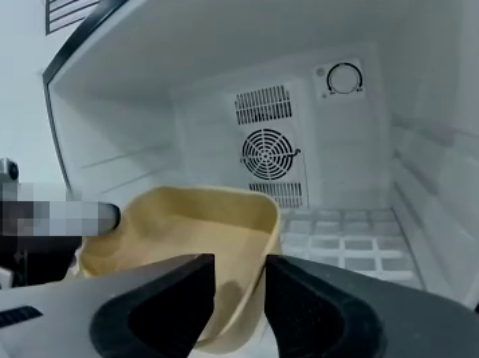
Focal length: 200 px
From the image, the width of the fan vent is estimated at 8.0cm.
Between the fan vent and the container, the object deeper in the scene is the fan vent.
